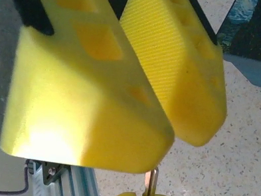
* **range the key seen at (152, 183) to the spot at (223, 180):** 190 millimetres
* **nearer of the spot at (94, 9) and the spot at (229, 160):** The spot at (94, 9)
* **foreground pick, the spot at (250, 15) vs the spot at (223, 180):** The spot at (250, 15)
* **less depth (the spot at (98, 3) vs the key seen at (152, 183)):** The spot at (98, 3)
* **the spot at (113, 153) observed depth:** 60 millimetres
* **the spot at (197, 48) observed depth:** 94 millimetres
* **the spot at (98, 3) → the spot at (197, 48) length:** 44 millimetres
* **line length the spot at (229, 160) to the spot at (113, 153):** 222 millimetres
